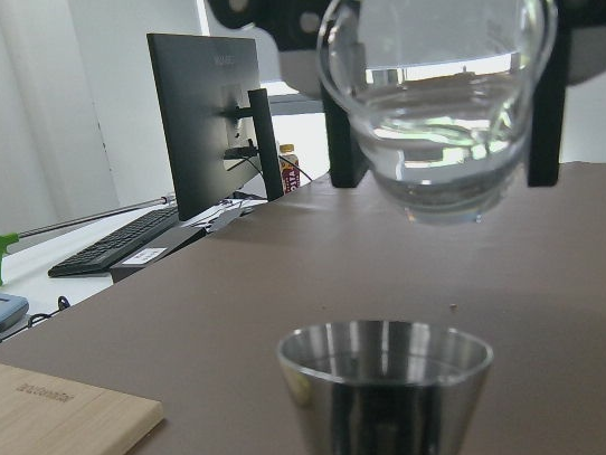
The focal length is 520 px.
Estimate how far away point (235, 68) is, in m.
1.16
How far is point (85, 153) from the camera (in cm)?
227.0
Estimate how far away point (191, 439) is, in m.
0.42
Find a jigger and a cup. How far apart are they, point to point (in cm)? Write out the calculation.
Jigger: pixel (384, 390), depth ≈ 9.3 cm
Cup: pixel (431, 65), depth ≈ 18.1 cm
Gap in the image plane ≈ 9.3 cm
Depth gap = 18.1 - 9.3 = 8.8 cm
Straight-line distance = √(gap in the image plane² + depth gap²) = √(9.3² + 8.8²) = 12.8 cm
